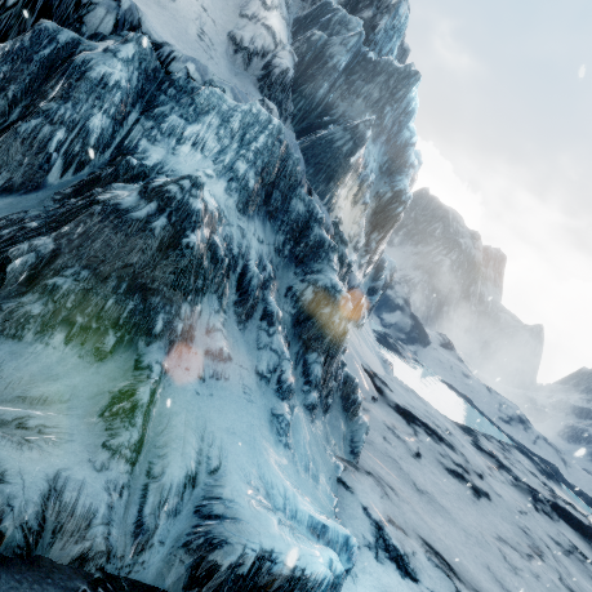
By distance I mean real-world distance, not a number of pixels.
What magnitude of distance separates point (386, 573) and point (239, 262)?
6008 mm

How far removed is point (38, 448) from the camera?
12.5 feet

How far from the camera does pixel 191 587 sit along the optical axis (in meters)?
4.09

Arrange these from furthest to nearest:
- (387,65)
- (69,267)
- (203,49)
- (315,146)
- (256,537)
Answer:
(387,65)
(315,146)
(203,49)
(69,267)
(256,537)

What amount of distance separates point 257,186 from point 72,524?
6836mm

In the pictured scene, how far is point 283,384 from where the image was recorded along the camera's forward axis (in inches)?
291

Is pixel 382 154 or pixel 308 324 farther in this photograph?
pixel 382 154

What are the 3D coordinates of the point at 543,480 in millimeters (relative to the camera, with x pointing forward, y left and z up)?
(29762, -18032, -13614)

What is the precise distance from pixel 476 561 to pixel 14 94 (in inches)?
532

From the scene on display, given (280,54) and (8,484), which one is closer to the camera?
(8,484)

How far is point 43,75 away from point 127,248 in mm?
3906

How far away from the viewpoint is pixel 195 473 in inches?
193

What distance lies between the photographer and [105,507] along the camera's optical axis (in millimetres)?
3799

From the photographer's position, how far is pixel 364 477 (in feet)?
30.0

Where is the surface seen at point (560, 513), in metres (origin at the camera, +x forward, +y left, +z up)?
(19.07, -12.41, -10.35)

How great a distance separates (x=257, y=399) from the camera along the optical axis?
6.86 m

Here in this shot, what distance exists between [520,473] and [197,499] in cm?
2228

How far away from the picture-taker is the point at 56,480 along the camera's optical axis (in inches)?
144

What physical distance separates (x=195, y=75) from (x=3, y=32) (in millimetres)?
3324

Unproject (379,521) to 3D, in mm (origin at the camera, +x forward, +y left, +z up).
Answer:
(7769, -1627, -4439)

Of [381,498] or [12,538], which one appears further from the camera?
[381,498]

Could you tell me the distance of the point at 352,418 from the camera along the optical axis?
34.0ft

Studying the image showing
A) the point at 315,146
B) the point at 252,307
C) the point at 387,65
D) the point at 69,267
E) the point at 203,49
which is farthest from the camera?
the point at 387,65
